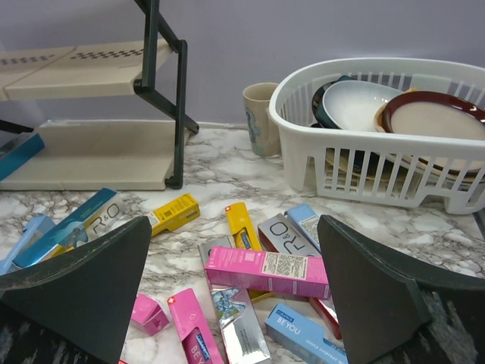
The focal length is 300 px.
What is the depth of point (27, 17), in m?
0.724
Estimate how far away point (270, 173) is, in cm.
63.1
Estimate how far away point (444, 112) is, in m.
0.544
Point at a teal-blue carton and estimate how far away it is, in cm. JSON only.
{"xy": [289, 327], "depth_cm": 34.8}
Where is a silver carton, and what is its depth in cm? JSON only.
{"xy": [245, 343], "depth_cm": 33.9}
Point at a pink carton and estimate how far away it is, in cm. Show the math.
Position in the image: (258, 271)
Opposite edges: (266, 290), (270, 252)
Apparent size = sqrt((270 - 266)^2 + (290 - 252)^2) = 38 px
Physical size ≈ 4.8 cm
Distance = focal length * physical size / apparent size = 300 * 4.8 / 38 = 37.9 cm
